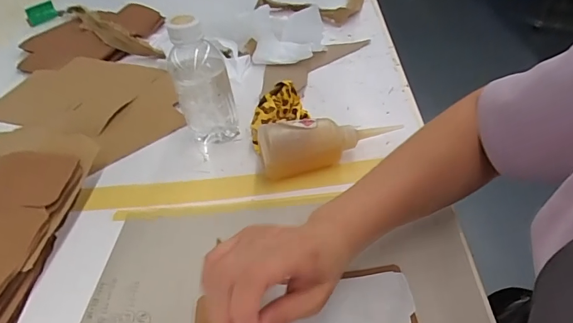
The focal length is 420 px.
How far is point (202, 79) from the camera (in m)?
0.504
